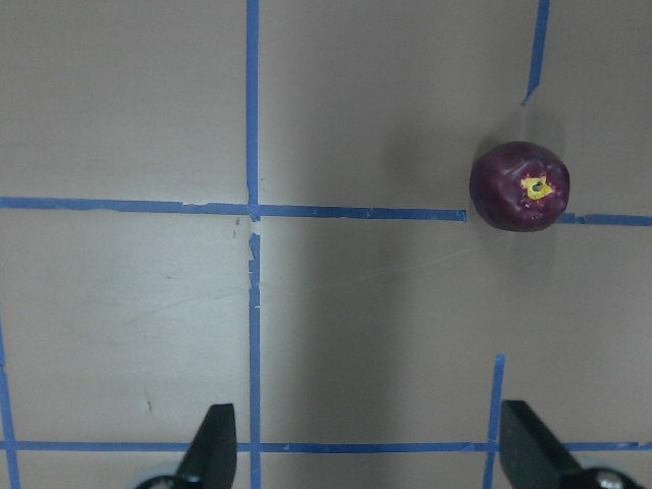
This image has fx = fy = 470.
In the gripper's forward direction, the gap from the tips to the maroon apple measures 0.21m.
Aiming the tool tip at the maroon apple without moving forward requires 0.13m to the right and 0.08m up.
